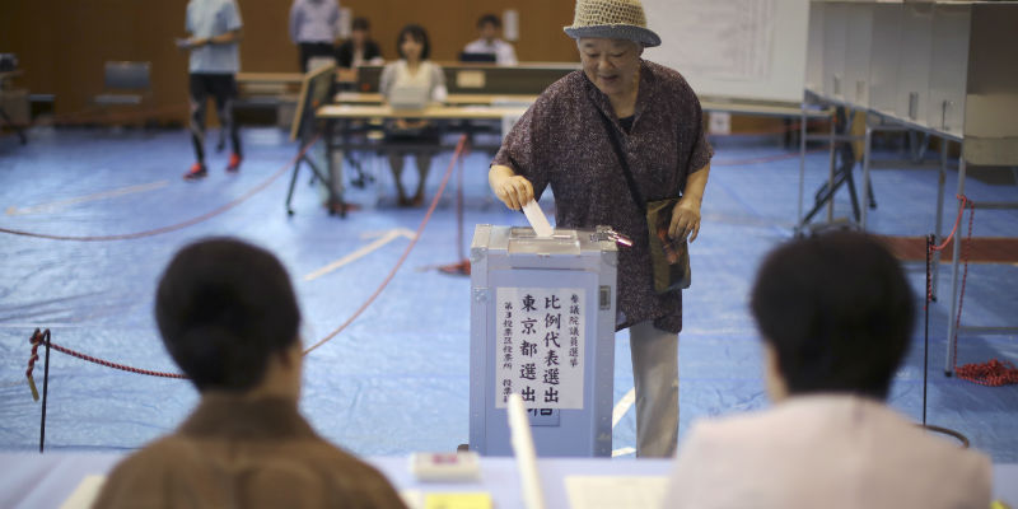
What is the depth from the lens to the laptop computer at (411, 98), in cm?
785.5
